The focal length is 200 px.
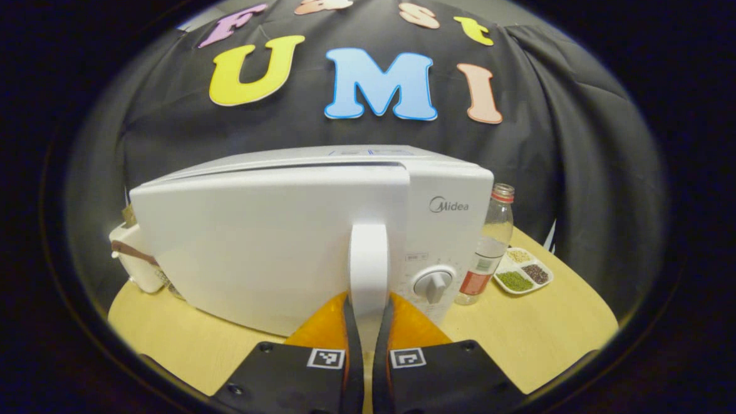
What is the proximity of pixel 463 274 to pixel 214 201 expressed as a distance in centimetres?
24.6

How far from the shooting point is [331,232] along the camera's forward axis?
144 millimetres

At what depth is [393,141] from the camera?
0.614 metres

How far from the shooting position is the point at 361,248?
124 millimetres

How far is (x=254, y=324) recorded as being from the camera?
0.661ft

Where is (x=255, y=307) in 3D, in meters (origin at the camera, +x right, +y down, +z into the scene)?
(-0.136, 0.136, 0.182)

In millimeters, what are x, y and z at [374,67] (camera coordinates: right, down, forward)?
(19, -523, 503)

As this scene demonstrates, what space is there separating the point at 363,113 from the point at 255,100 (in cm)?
35.8

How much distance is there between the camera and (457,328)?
24.9 cm

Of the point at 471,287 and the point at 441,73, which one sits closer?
the point at 471,287

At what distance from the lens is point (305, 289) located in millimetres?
166

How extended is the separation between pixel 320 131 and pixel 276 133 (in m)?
0.142

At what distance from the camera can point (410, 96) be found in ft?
1.820

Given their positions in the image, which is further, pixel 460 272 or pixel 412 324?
pixel 460 272

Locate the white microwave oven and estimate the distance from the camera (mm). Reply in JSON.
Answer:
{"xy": [316, 231], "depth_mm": 144}

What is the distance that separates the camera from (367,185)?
133mm

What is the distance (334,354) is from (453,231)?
135 mm

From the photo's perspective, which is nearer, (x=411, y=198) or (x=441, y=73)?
(x=411, y=198)
